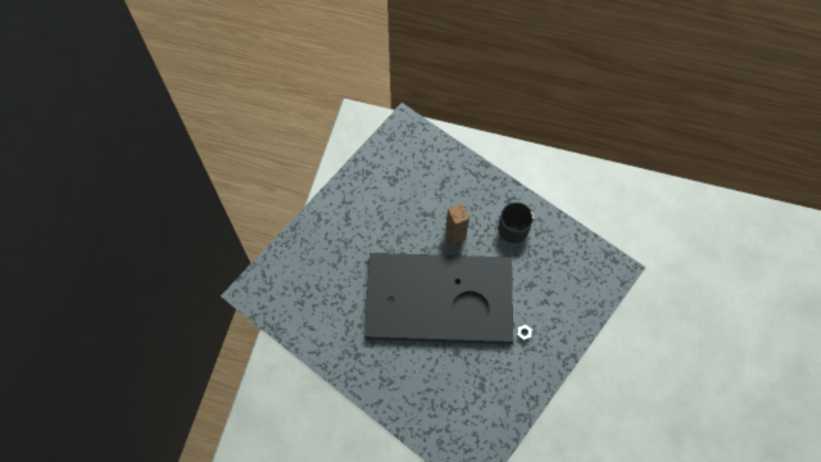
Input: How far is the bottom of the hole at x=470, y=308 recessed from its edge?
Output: Approximately 9 millimetres
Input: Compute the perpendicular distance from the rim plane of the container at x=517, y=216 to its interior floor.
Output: Approximately 36 millimetres
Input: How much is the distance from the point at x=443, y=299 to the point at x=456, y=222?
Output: Approximately 98 millimetres
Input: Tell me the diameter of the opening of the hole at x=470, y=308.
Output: Approximately 47 millimetres
